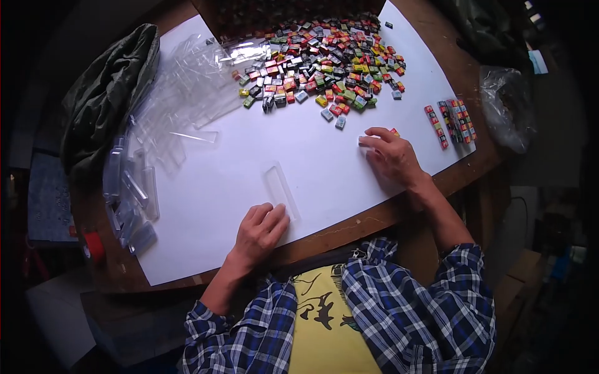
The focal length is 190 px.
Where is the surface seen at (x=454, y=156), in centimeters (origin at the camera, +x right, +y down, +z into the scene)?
(42.8, -9.3, 40.5)

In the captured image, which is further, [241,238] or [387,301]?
[241,238]

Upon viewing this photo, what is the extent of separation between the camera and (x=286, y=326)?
0.670 feet

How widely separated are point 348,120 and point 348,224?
229 millimetres

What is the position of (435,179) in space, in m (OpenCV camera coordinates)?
(0.347, -0.027, 0.408)

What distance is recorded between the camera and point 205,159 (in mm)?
391

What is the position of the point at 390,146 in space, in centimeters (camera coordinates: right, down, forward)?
(16.6, -8.0, 32.6)

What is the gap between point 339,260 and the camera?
0.37 meters

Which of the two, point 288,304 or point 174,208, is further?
point 174,208

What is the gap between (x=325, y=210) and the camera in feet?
1.32

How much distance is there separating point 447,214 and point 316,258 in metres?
0.29

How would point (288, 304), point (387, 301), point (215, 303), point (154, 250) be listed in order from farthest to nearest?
point (154, 250)
point (215, 303)
point (288, 304)
point (387, 301)

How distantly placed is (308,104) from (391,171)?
0.741 feet

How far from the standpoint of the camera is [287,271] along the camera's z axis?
0.39 metres

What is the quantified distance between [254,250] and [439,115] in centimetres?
56.5

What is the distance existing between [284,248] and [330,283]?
150 millimetres

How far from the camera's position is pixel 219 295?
31.5 cm

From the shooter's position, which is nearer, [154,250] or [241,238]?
[241,238]

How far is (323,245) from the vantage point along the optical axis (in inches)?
15.91

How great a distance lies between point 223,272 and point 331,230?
243 mm

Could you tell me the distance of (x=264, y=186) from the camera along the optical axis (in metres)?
0.40

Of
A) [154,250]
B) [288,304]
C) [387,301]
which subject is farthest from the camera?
[154,250]

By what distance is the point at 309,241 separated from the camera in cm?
40.2
